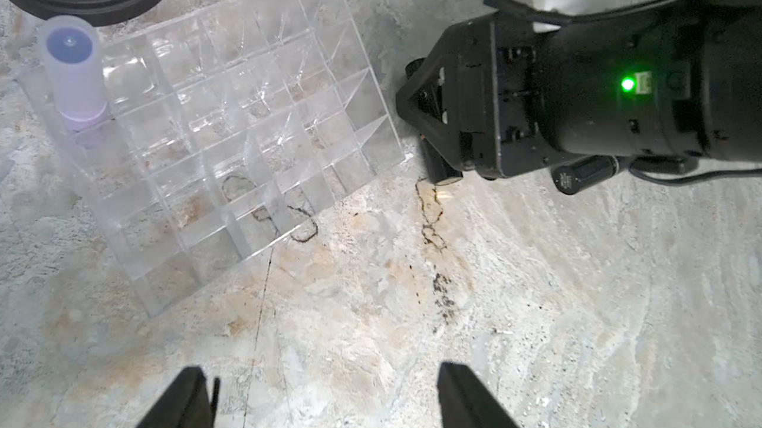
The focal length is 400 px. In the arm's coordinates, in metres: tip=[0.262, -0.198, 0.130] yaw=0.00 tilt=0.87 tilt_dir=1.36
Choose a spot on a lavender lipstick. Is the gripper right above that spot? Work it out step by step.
Lavender lipstick: at (74, 75)
Spot straight below the gripper: (268, 352)
Offset right in the picture ~ -0.078 m
Offset up in the picture ~ 0.083 m
Picture right, in the arm's axes = (cos(yaw), sin(yaw)) = (cos(0.00), sin(0.00)) = (1.000, 0.000)
Picture up, in the arm's axes = (-sin(yaw), cos(yaw)) = (0.000, 1.000)
Move = offset right * picture right + offset up * picture up = -0.078 * (1.000, 0.000) + 0.083 * (0.000, 1.000) = (-0.078, 0.083) m
Target = tip + move = (0.262, -0.198) + (-0.078, 0.083) = (0.184, -0.115) m
Distance to move = sqrt((-0.078)**2 + 0.083**2) = 0.114 m
Lined up (within 0.02 m)? 0.114 >= 0.02, so no
